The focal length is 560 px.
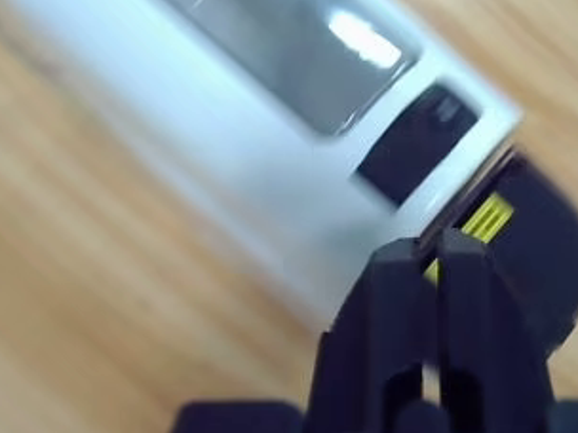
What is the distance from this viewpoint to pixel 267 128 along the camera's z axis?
7.83 inches

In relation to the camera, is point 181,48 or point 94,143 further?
point 94,143

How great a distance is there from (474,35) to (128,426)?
1.249ft

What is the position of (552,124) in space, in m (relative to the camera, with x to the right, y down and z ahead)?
(0.206, -0.075, 0.424)

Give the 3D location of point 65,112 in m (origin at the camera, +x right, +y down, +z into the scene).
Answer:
(-0.148, -0.069, 0.440)

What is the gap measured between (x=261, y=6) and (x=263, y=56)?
17mm

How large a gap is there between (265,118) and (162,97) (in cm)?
4.2

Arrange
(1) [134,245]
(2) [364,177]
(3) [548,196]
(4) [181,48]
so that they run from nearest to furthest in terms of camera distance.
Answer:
(2) [364,177]
(4) [181,48]
(3) [548,196]
(1) [134,245]

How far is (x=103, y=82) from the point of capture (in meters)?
0.239

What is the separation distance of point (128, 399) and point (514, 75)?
36.7cm

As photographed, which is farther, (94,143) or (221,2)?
(94,143)

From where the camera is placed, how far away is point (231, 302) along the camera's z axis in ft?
1.294

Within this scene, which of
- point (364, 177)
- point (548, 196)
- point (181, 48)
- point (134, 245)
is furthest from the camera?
point (134, 245)

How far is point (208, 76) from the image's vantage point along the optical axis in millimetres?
205

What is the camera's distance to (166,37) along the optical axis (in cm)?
21.0

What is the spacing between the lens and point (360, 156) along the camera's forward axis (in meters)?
0.188

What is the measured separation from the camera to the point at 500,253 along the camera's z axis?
0.227m

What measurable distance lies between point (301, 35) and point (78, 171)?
27.0cm

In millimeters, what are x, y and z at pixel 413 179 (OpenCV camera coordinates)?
(40, -13, 184)

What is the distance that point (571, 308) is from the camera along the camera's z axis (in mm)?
218

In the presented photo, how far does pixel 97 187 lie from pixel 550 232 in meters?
0.307

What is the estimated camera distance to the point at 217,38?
20.3cm
